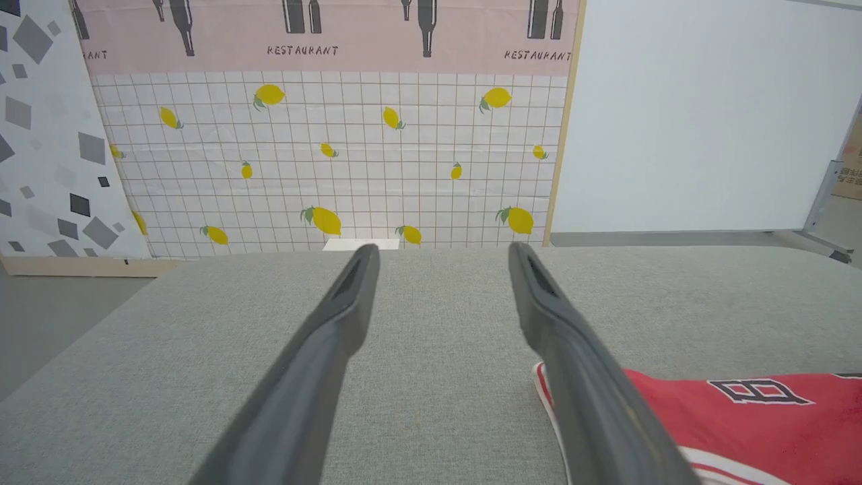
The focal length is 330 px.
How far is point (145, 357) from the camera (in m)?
0.300
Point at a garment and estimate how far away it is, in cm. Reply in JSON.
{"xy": [768, 430], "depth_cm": 21.1}
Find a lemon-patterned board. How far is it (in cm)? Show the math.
Position in the image: (513, 214)
Edge pixels: (497, 213), (533, 225)
Span in the image = √((533 − 497)² + (225 − 213)²) = 38 px
True span ≈ 12.1 cm
Depth = focal length × true span / span in the image = 330 × 12.1 / 38 = 105.1 cm
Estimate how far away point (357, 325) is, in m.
0.083
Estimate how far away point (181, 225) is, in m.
0.996
